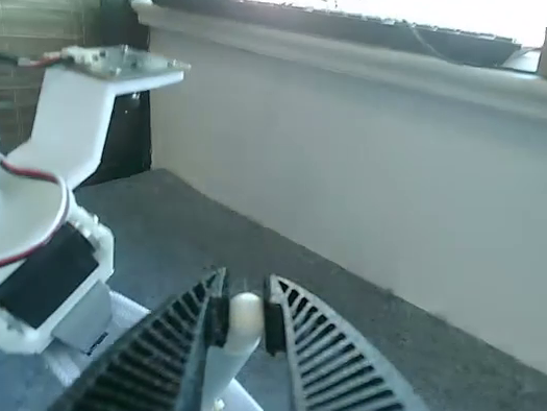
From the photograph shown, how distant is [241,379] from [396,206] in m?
0.248

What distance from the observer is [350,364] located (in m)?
0.093

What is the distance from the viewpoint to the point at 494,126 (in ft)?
1.438

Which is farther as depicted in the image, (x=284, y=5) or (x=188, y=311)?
(x=284, y=5)

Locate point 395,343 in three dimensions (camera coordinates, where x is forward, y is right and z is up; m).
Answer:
(0.488, 0.126, -0.142)

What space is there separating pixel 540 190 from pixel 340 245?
0.236 metres

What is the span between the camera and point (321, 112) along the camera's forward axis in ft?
1.843

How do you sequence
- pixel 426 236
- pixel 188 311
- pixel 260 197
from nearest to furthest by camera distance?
pixel 188 311
pixel 426 236
pixel 260 197

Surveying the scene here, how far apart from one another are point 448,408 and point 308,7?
43.2cm

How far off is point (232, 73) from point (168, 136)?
193mm

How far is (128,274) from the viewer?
549 mm

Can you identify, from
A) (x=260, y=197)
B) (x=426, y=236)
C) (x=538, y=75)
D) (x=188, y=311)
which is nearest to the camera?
(x=188, y=311)

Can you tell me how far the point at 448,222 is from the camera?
1.606 ft

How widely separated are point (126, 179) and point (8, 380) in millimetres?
442

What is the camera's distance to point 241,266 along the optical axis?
0.588 m

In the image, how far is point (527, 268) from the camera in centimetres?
45.1

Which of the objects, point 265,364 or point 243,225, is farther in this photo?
point 243,225

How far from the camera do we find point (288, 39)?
0.558m

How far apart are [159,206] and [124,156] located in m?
0.149

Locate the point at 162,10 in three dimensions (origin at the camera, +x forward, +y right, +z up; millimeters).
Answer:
(694, -165, 288)

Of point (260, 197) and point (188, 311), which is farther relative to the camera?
point (260, 197)

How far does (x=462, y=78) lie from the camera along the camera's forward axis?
17.12 inches

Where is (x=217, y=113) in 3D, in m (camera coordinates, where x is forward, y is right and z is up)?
(0.686, -0.083, 0.135)
